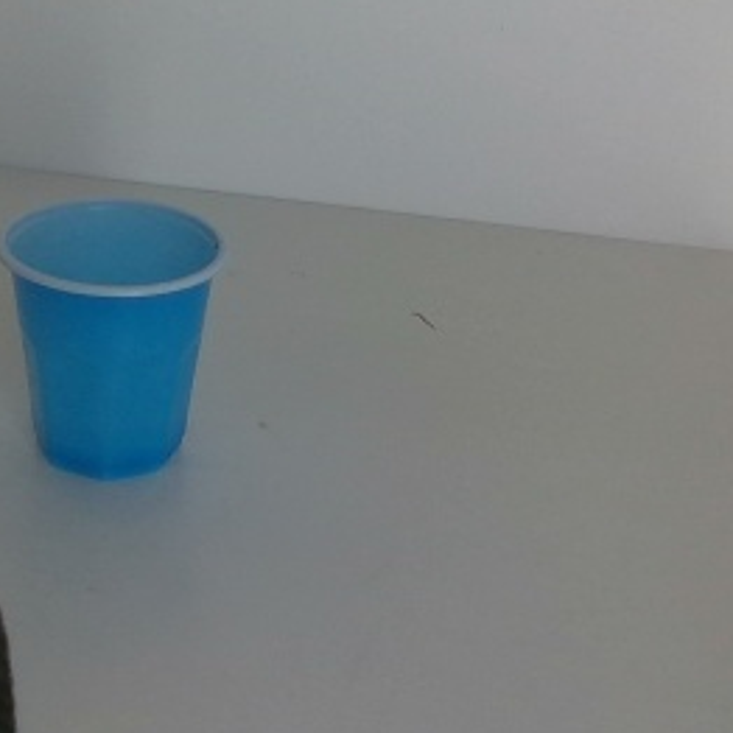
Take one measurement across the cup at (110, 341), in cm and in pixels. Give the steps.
Physical size ≈ 9.2 cm
Opposite edges: (110, 202), (110, 477)
Apparent size = 477 - 202 = 275 px
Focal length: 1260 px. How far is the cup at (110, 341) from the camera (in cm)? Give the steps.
Depth = focal length · physical size / apparent size = 1260 · 9.2 / 275 = 42.2 cm
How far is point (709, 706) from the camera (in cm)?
34.6
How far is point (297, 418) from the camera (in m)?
0.46
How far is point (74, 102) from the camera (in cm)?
62.9
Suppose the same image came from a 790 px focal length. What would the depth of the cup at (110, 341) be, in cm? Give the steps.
Depth = focal length · physical size / apparent size = 790 · 9.2 / 275 = 26.4 cm
